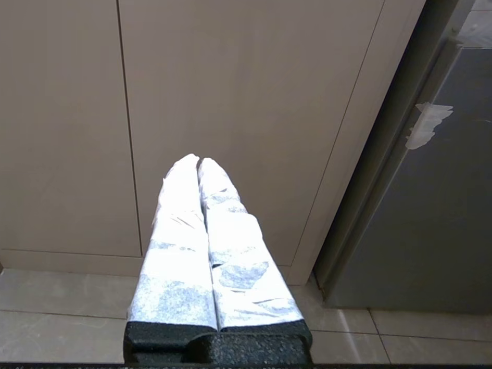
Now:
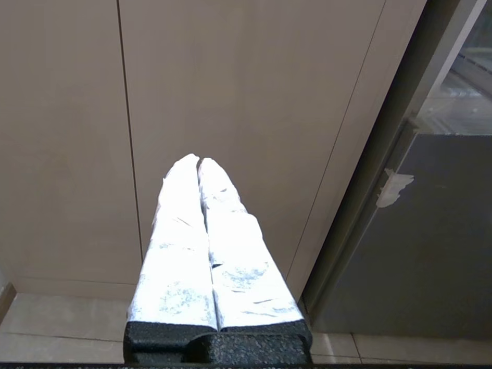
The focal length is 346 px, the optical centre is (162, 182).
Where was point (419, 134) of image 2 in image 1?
[465, 49]
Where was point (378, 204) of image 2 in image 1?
[408, 149]
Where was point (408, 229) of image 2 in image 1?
[441, 178]
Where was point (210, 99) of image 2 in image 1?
[215, 21]
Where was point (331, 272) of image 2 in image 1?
[349, 236]
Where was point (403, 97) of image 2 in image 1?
[442, 13]
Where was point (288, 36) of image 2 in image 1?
out of view
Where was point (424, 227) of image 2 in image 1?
[459, 175]
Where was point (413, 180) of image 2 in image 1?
[451, 113]
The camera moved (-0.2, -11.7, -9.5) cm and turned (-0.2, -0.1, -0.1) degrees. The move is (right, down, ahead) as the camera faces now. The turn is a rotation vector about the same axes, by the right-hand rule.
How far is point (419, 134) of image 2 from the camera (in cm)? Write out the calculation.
In image 1: (465, 49)
Lens distortion: small
Corrected for the turn = (465, 49) rotated by (0.2, 0.1, 0.1) degrees = (467, 48)
Parallax in y = 48 − 134 = -86 px
Pixels from centre = 48 − 182 = -134 px
Depth = (focal length × move down − pixels from centre × move ahead) / parallax = (346 × (-11.7) − (-134) × (-9.5)) / (-86) = (-4048.2 − 1273) / (-86) = -5321.2 / (-86) = 61.9 cm
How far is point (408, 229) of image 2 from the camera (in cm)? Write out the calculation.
In image 1: (441, 178)
Lens distortion: too large to triangulate
Depth ≈ 77.3 cm
